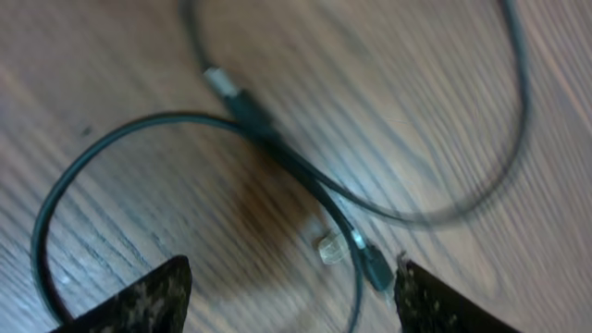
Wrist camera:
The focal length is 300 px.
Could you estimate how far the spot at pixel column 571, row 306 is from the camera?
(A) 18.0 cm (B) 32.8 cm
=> A
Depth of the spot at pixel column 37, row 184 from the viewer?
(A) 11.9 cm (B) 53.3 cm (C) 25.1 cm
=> A
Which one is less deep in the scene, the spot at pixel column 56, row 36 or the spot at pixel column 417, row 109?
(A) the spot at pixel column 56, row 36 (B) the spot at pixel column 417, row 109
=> A
